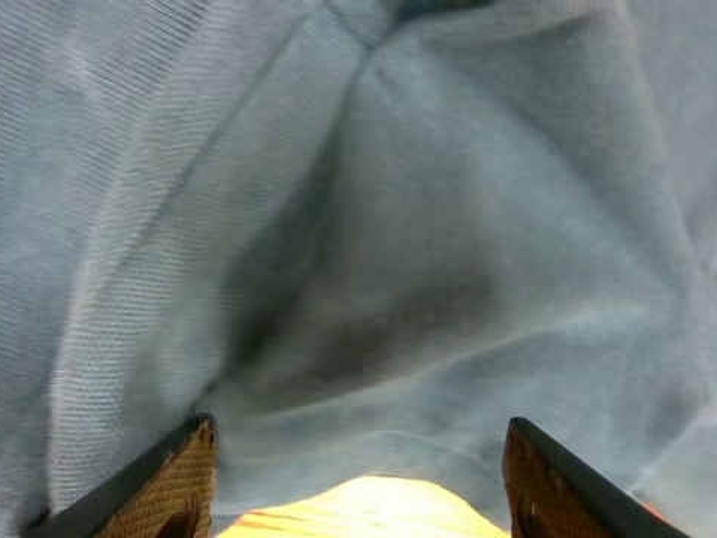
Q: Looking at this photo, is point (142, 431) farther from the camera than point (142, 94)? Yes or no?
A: yes
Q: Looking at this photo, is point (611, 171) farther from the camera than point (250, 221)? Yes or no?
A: yes
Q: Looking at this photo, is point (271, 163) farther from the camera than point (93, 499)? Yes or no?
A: yes
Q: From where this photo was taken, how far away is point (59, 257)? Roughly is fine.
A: about 12 centimeters
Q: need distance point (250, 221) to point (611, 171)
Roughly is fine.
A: about 13 centimeters
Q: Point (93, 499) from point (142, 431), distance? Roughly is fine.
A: about 8 centimeters
